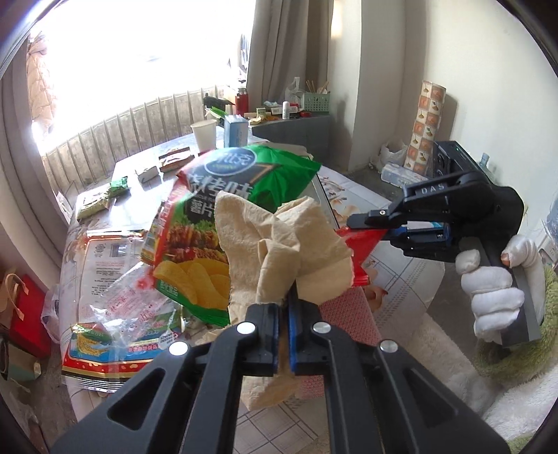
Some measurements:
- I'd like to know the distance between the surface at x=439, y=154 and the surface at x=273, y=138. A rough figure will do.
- 1000mm
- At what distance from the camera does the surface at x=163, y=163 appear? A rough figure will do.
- 473mm
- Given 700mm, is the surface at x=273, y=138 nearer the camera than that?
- no
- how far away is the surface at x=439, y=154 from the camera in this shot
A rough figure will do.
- 178mm
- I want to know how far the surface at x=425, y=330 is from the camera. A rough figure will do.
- 205mm
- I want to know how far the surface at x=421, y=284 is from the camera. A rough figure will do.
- 240mm
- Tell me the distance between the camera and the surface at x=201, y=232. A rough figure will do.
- 186mm
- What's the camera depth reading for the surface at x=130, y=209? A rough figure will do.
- 370mm
